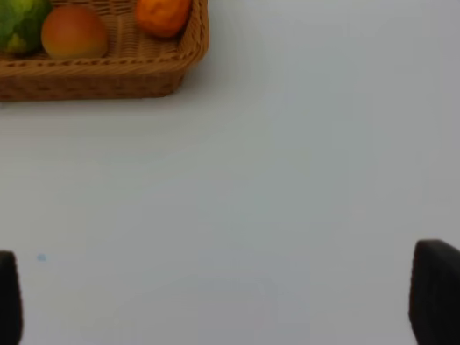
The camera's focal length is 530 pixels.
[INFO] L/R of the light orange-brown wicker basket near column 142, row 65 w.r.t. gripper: left
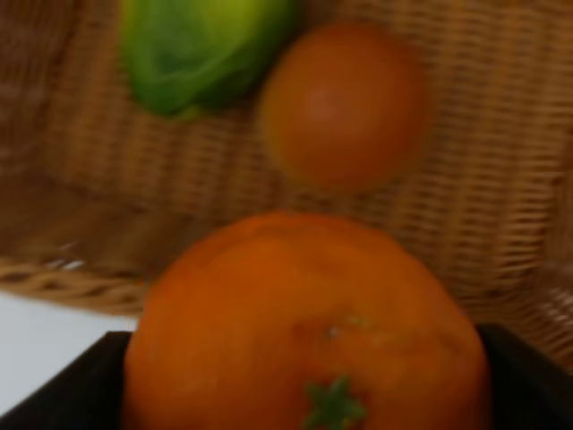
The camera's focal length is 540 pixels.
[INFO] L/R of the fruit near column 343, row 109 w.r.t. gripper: right
